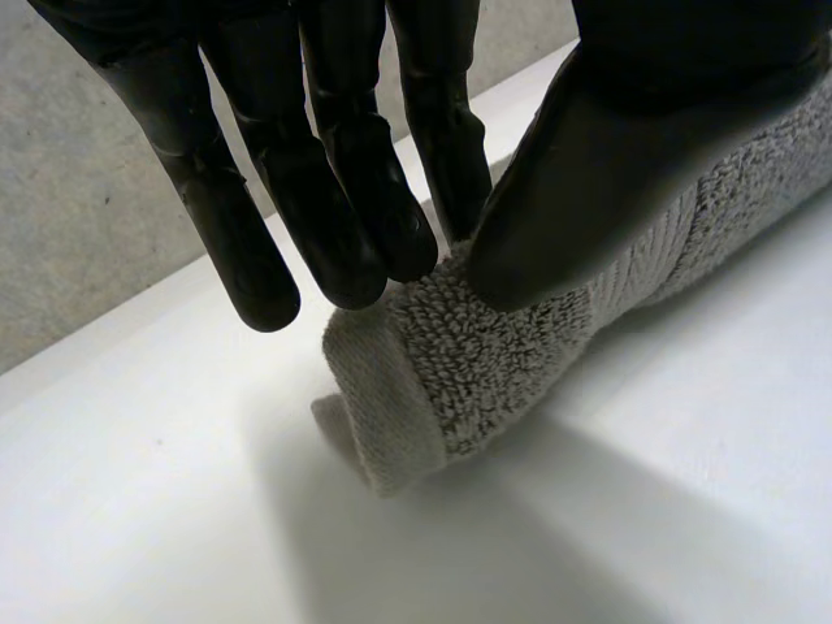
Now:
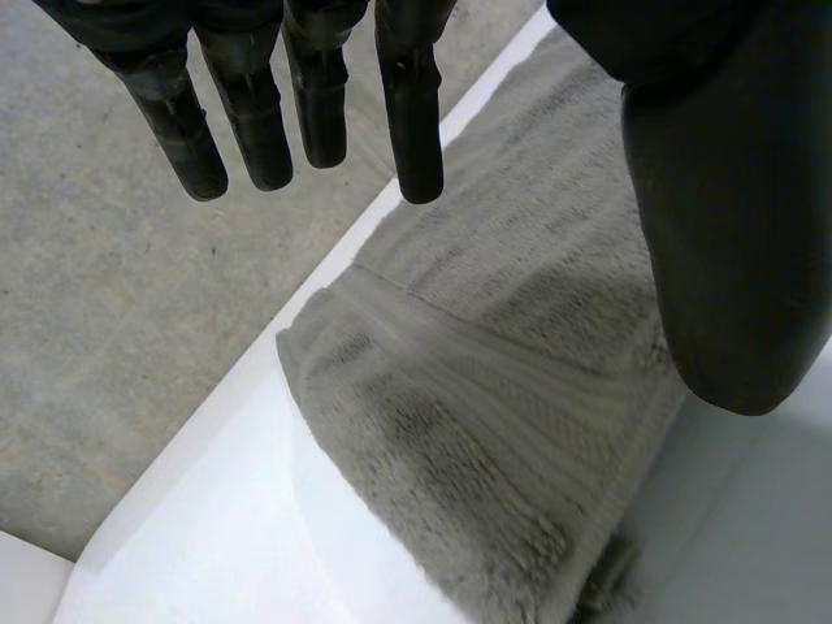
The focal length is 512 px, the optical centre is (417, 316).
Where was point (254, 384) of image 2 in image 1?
[102, 348]
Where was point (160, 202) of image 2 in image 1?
[63, 133]
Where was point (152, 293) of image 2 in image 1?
[22, 222]
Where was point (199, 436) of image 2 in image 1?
[23, 385]
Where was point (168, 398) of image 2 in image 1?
[3, 335]
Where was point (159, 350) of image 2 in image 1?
[10, 283]
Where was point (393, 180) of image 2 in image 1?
hidden
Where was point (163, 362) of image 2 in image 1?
[10, 296]
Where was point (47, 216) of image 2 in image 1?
out of view
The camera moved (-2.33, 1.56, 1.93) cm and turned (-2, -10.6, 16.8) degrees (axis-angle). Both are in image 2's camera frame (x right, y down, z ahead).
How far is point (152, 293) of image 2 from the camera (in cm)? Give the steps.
In image 1: (22, 222)
Lens distortion: small
With the camera's turn undone = (22, 222) rotated by (2, 10.6, -16.8) degrees = (143, 308)
Shift in y = 308 - 293 = 15 px
Pixels from centre = 308 - 316 = -8 px
Depth = (focal length * move down - pixels from centre * move ahead) / shift = (512 * 1.56 - (-8) * 1.93) / 15 = (798.72 - (-15.44)) / 15 = 814.16 / 15 = 54.3 cm
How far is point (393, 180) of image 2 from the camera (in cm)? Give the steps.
In image 1: hidden, so can't triangulate
Depth: about 62.6 cm
